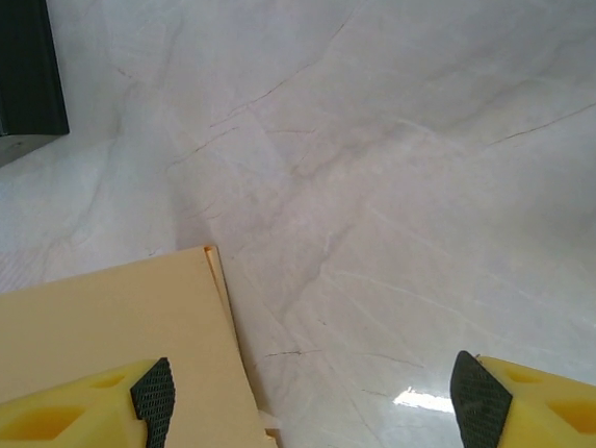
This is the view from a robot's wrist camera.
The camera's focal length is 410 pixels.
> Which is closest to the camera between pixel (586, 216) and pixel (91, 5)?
Pixel (586, 216).
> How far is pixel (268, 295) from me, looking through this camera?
Approx. 19.8 centimetres.
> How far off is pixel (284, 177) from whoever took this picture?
Approx. 18.0 centimetres.
